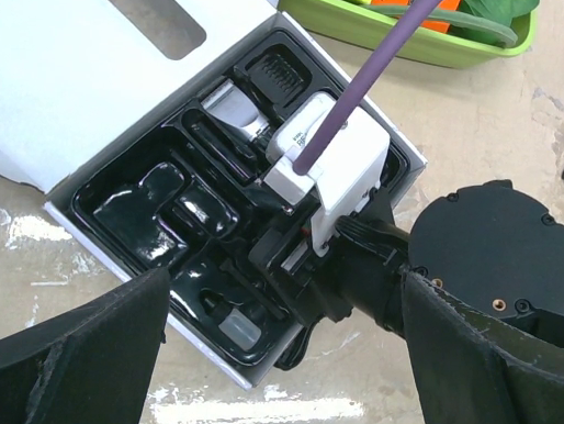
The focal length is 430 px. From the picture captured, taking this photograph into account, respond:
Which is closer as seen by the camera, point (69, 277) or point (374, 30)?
point (69, 277)

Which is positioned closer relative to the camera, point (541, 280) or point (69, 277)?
point (541, 280)

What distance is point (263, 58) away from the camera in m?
0.402

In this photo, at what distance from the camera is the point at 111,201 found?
14.60 inches

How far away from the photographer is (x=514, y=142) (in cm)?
55.0

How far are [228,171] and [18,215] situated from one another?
0.174m

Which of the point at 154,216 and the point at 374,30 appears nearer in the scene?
the point at 154,216

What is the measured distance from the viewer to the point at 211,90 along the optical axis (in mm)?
389

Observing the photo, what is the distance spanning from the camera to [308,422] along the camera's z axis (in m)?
0.400

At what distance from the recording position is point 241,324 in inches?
13.67

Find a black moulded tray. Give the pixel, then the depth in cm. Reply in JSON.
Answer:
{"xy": [131, 209], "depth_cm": 37.5}

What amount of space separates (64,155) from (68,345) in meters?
0.271

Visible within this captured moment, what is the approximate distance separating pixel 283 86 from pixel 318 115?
8.40 inches

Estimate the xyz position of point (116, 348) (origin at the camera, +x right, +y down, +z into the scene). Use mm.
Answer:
(-41, 34, 108)

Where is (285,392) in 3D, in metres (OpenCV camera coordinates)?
(0.004, 0.168, 0.398)

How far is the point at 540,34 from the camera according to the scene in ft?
1.997

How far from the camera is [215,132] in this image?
0.373 m

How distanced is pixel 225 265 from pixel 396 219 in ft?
0.700
